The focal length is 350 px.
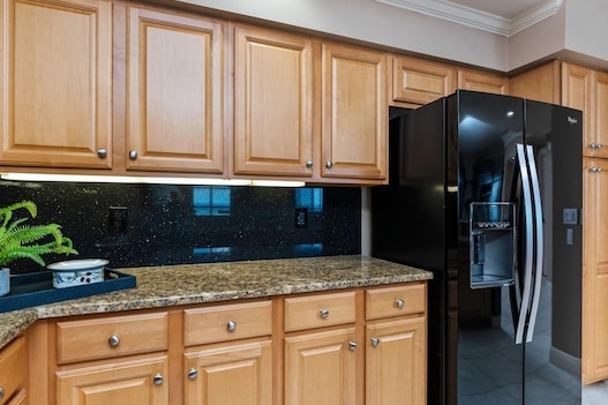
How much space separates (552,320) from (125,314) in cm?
209

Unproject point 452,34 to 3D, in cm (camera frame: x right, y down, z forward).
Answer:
(92, -104, 217)

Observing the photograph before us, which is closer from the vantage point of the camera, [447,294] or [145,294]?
[145,294]

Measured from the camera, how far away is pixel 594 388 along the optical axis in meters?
2.44

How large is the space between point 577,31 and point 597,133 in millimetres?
693

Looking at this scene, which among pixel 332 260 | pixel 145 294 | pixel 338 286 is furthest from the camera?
pixel 332 260

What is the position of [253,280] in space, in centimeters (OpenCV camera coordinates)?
(-23, 35, 154)

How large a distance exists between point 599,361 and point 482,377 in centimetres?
132

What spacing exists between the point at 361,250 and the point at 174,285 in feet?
4.20

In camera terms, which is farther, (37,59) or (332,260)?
(332,260)

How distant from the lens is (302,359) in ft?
4.91

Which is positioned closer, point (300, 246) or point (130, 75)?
point (130, 75)

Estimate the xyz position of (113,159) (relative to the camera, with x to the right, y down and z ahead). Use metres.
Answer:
(-0.83, -0.19, 1.49)

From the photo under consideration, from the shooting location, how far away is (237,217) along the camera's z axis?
2005mm

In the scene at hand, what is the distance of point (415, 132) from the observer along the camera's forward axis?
1.90 metres

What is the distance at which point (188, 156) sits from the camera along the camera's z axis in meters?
1.60

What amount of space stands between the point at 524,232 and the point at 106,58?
211cm

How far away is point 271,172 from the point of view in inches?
68.9

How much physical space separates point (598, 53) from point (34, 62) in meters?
3.03

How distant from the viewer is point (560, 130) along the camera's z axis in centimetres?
189

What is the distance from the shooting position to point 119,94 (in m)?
1.49

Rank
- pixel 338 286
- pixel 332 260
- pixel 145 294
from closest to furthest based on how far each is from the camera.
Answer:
pixel 145 294 → pixel 338 286 → pixel 332 260

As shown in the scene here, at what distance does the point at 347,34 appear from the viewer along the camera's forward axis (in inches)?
73.3
